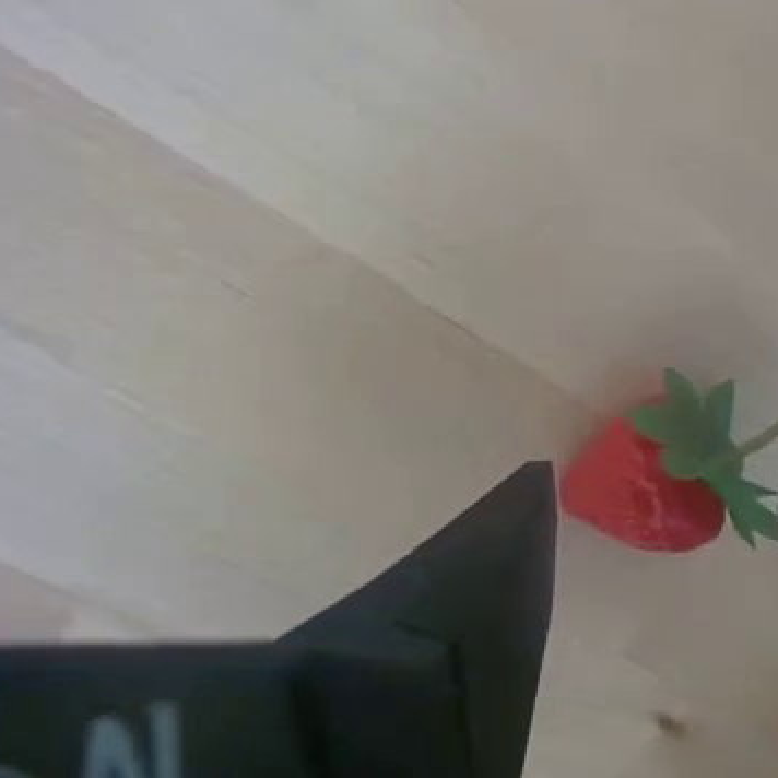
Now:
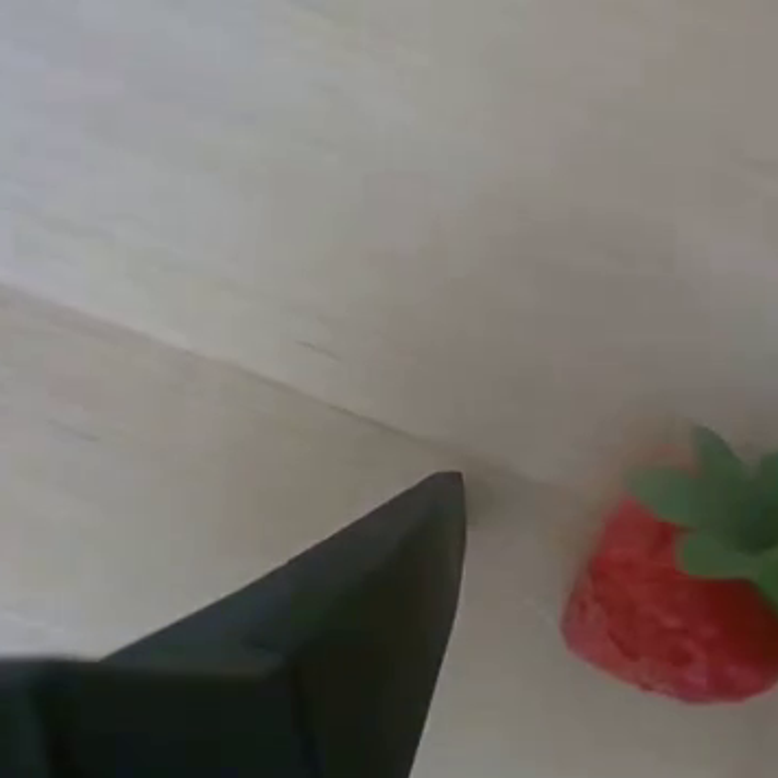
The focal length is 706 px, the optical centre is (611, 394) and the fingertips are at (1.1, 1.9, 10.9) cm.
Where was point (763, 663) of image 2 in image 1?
[705, 520]
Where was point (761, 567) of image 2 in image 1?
[709, 468]
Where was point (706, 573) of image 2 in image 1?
[677, 475]
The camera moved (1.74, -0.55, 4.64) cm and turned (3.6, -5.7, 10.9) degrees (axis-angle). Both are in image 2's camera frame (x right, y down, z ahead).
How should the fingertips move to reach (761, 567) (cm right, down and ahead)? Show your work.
Same point in image 1: (709, 468)
Lens distortion: small
With the camera's turn undone = (709, 468) rotated by (-3.6, 5.7, -10.9) degrees = (799, 488)
Parallax in y = 488 - 567 = -79 px
Pixels from centre = 488 - 394 = 94 px
Depth = (focal length × move down - pixels from centre × move ahead) / parallax = (706 × (-0.55) - 94 × 4.64) / (-79) = (-388.3 - 436.16) / (-79) = -824.46 / (-79) = 10.4 cm
Right of the camera = (x - centre x) × depth / focal length = (761 - 611) × 10.4 / 706 = 2.2 cm
Down from the camera = (y - centre y) × depth / focal length = (567 - 394) × 10.4 / 706 = 2.5 cm
Offset = (right, down, depth) - fingertips = (2.2, 2.5, 10.4) - (1.1, 1.9, 10.9) = (1.1, 0.6, -0.5) cm
Would the fingertips close on that exact spot? yes
